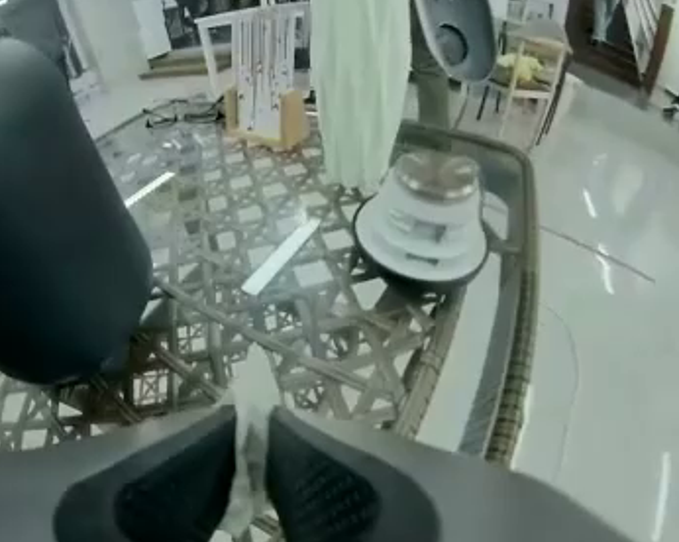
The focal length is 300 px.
Determine the distance from pixel (x=144, y=91) to pixel (x=462, y=99). Measure in meters.
Answer:
Best guess: 3.81 m.
Determine the distance from pixel (x=57, y=30) to pixel (x=87, y=14). Measure in meters.
Answer:
Best guess: 0.76 m.
Determine the distance from pixel (x=495, y=85) to pixel (x=179, y=77). Measure in meters.
Answer:
Best guess: 3.99 m.
How far away does pixel (x=179, y=77) sit from the point where this was shot, in meters?
Answer:
3.33 m, roughly.
How far into the scene is pixel (x=87, y=14), counting from the camera, in meters?
Answer:
It's about 2.43 m away.
Estimate the camera's range to pixel (x=210, y=59). Measure in meters.
Answer:
Maybe 1.89 m.
How far does the camera sit from pixel (x=144, y=91), in meters?
Answer:
3.03 m, roughly.
